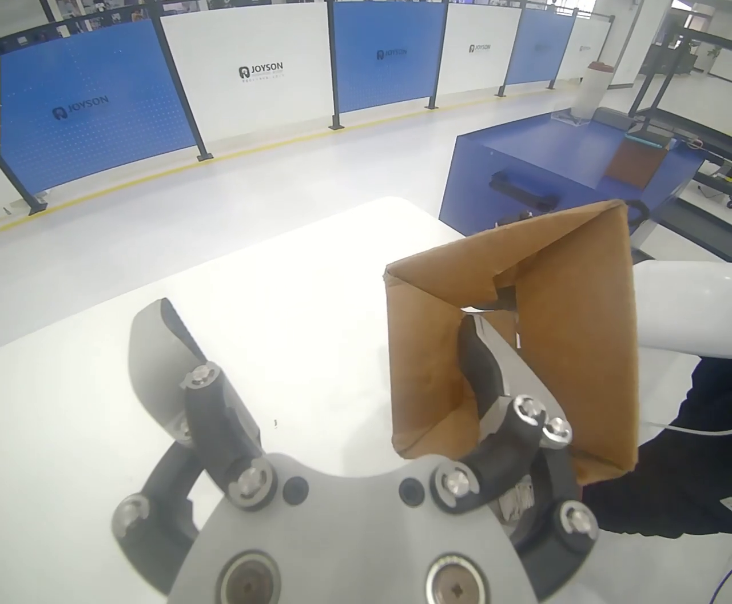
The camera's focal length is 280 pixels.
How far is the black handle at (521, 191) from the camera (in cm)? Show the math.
Actual size ~ 14.3 cm
Edge pixels: (491, 178), (556, 207)
Size in the image = sqrt((556 - 491)**2 + (207 - 178)**2) = 71 px
Distance = focal length * actual size / size in the image = 280 * 14.3 / 71 = 56.4 cm
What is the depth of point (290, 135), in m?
2.85
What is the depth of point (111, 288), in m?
1.54
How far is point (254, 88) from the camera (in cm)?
243.0
